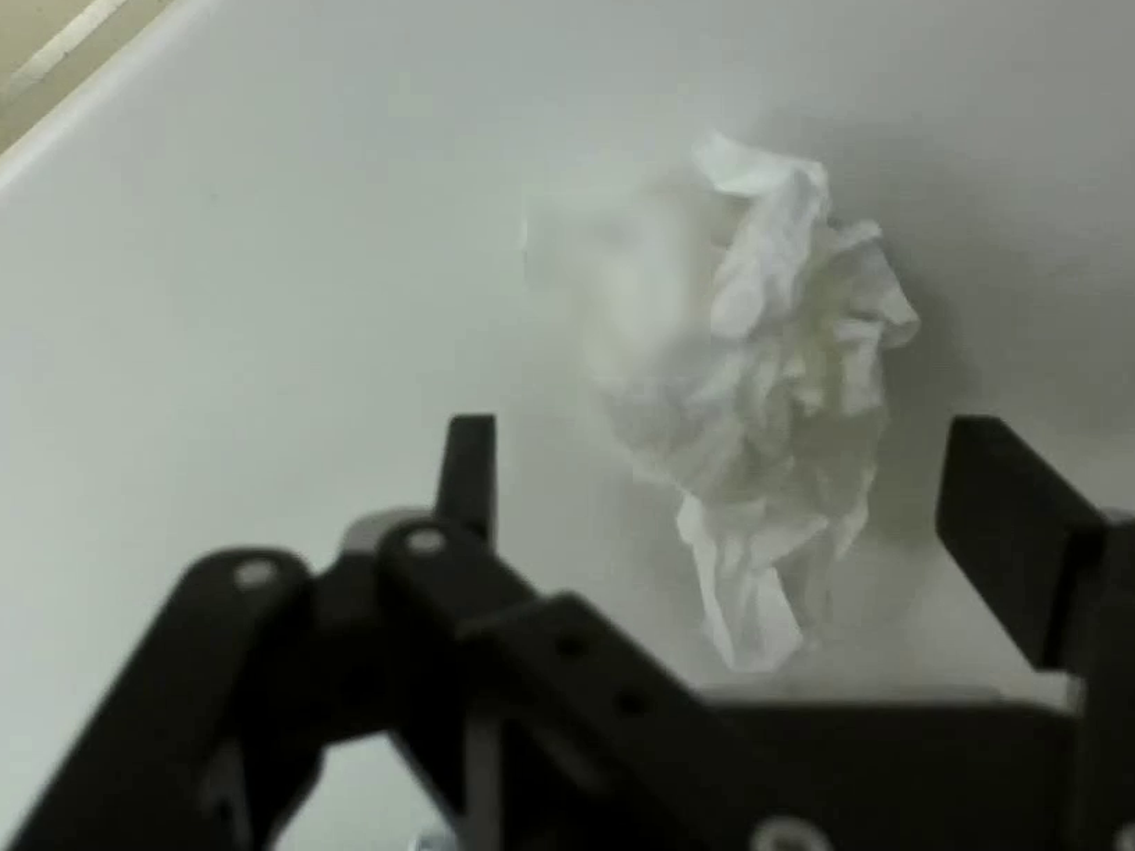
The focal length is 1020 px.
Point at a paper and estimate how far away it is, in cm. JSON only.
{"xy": [728, 303], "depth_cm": 15.3}
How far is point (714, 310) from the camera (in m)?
0.156
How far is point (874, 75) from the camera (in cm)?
15.4
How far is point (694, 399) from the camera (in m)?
0.161
